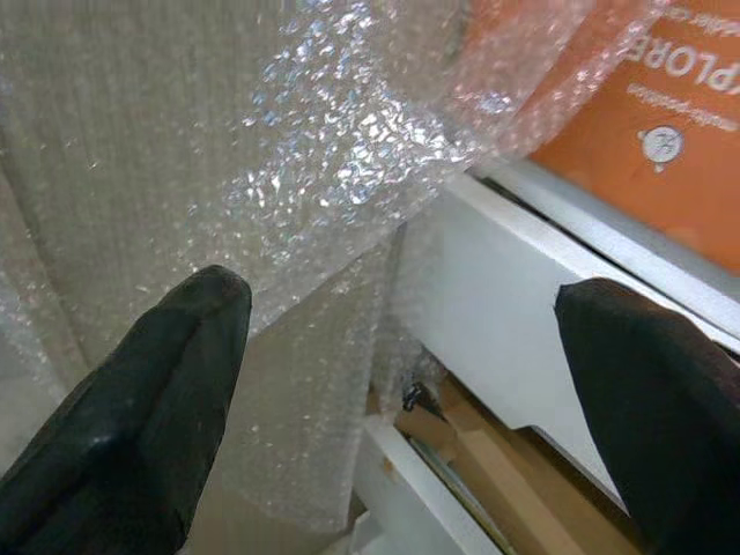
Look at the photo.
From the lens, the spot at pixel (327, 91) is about 21 cm away.
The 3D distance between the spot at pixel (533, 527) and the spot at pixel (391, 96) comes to 37 cm.
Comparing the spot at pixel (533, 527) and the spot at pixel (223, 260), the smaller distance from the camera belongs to the spot at pixel (223, 260).
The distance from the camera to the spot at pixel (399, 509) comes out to 49 cm.
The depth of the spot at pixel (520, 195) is 30 cm.
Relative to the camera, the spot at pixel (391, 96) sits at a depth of 21 cm.
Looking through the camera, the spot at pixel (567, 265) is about 26 cm away.
